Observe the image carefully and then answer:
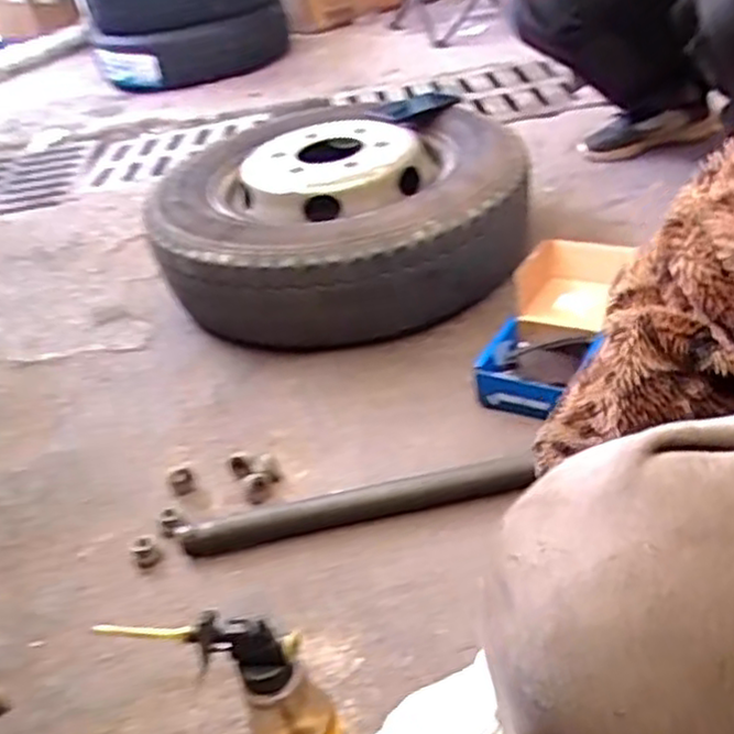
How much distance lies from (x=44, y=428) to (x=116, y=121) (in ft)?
4.523

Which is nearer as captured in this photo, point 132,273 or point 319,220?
point 319,220

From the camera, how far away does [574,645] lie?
0.669ft

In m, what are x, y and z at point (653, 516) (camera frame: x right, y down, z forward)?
(0.084, 0.044, 0.219)

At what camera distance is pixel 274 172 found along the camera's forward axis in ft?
3.950

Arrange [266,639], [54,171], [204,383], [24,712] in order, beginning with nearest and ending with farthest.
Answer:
[266,639] < [24,712] < [204,383] < [54,171]

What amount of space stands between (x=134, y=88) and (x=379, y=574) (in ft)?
6.586

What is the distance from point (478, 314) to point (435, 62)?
1.358 meters

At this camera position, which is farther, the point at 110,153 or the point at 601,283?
the point at 110,153

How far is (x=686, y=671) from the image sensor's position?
0.648 feet

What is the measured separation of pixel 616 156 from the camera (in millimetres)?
1514

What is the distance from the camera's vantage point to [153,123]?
6.992 feet

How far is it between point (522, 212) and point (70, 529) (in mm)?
752

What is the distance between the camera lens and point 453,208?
1.061 m

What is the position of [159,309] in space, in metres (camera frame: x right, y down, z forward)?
(-0.342, -0.092, 1.294)

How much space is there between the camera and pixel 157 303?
1312 mm

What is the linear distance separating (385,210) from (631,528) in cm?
90.9

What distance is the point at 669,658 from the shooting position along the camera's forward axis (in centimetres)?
19.8

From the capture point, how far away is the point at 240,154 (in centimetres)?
130.8

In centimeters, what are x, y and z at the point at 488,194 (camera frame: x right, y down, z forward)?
(17.2, -24.3, 109.4)

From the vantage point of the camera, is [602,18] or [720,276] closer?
[720,276]

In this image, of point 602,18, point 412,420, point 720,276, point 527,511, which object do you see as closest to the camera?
point 527,511

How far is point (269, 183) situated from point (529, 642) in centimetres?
103.7
